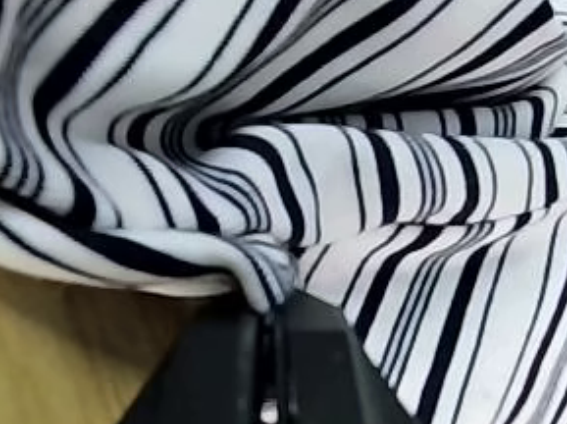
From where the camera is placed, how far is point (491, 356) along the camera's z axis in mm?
145

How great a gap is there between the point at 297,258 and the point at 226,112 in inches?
1.12

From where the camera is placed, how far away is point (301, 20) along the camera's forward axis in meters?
0.11

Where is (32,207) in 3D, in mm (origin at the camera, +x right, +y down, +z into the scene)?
(-35, -1, 79)

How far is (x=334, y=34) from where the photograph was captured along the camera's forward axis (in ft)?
0.37

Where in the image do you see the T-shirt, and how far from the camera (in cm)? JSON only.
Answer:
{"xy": [201, 28], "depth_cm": 9.6}

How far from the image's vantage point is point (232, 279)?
3.32 inches

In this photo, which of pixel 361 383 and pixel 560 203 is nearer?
pixel 361 383

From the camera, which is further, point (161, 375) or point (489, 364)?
point (489, 364)

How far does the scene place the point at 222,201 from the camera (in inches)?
3.65

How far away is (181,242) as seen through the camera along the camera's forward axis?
0.08 meters

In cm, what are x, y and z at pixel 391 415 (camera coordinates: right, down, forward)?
(1.2, 2.3, 6.7)

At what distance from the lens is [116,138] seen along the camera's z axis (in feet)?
0.30

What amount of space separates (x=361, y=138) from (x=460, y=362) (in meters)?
0.06

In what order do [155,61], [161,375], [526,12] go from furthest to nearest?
[526,12] → [155,61] → [161,375]

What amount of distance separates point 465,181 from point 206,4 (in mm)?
62

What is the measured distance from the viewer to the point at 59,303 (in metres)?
0.10

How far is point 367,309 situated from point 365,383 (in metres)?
0.06
